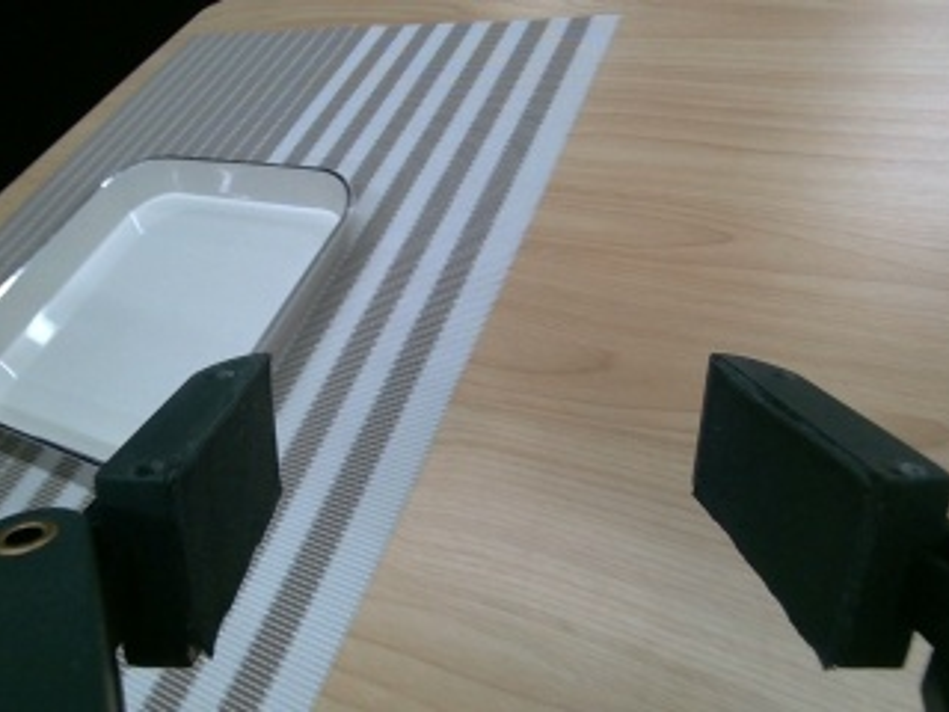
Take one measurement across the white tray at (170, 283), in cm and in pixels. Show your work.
Physical span: about 15.9 cm
Edges: (28, 434), (296, 166)
Span in the image = sqrt((296 - 28)^2 + (434 - 166)^2) = 379 px
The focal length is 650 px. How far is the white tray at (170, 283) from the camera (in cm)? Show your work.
Distance from the camera = focal length * physical span / span in the image = 650 * 15.9 / 379 = 27.3 cm
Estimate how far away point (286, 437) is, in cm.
22.3
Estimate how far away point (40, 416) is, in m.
0.26
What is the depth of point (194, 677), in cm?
18.1
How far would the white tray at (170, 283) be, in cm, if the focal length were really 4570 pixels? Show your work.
Distance from the camera = focal length * physical span / span in the image = 4570 * 15.9 / 379 = 191.7 cm
